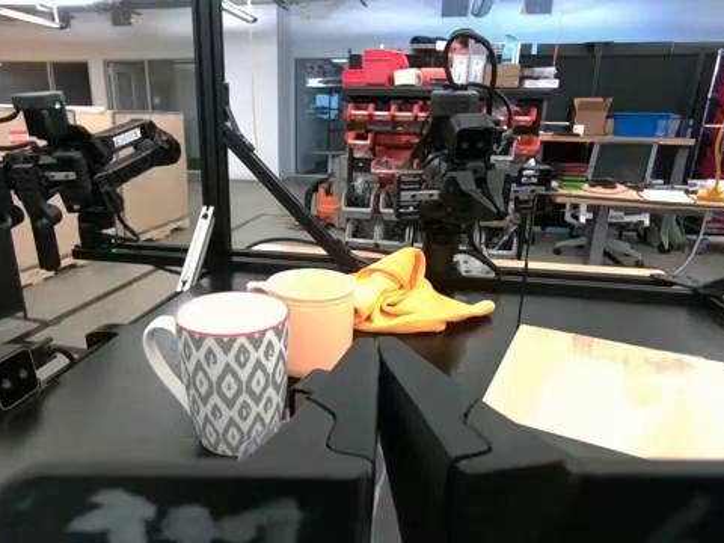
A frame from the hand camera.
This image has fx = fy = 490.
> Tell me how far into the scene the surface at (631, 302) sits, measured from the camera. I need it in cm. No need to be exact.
Approx. 71 cm.
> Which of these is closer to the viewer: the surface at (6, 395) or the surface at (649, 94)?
The surface at (6, 395).
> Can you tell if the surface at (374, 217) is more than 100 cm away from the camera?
Yep.
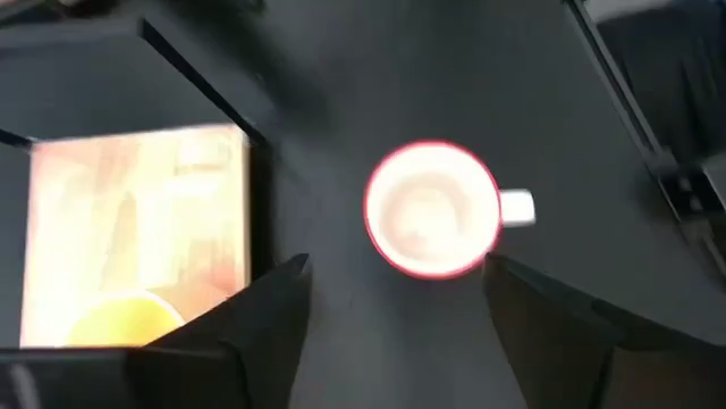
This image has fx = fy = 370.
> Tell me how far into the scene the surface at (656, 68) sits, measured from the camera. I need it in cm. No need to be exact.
Approx. 40 cm.
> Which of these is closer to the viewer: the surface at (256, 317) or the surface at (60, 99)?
The surface at (256, 317).
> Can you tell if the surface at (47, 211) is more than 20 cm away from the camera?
Yep.
